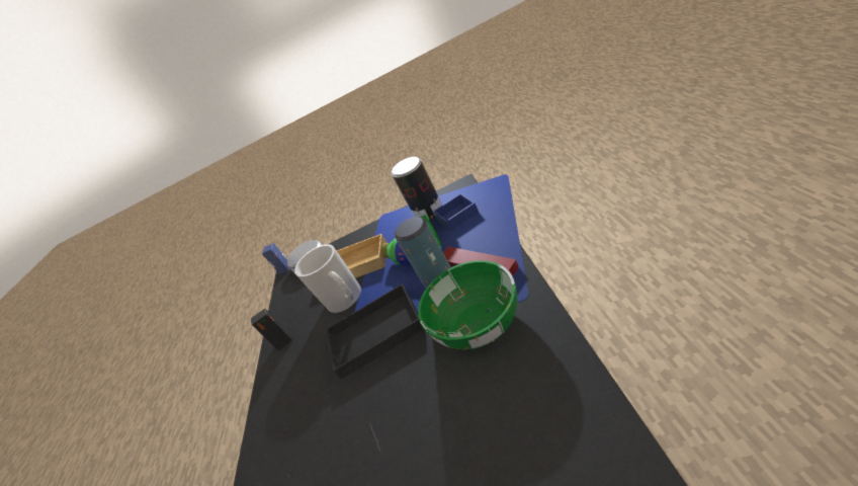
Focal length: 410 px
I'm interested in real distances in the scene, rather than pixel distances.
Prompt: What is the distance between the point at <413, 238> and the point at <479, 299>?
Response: 13.8 cm

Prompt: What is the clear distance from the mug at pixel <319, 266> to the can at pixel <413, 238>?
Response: 12.6 cm

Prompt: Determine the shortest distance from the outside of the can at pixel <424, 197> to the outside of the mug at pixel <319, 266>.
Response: 18.3 cm

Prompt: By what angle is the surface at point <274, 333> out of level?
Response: 90 degrees

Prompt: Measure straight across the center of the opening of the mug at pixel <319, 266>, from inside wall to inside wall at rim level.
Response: 7.2 cm

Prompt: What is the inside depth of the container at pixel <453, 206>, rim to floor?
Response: 2.1 cm

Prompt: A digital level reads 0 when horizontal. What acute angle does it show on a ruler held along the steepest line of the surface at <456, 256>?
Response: 1 degree

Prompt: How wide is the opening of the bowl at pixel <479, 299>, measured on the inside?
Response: 13.3 cm

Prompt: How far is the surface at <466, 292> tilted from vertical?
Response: 40 degrees

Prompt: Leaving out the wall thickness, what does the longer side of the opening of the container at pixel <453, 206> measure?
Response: 6.2 cm

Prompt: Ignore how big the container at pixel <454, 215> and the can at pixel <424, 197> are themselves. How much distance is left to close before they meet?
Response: 0.9 cm

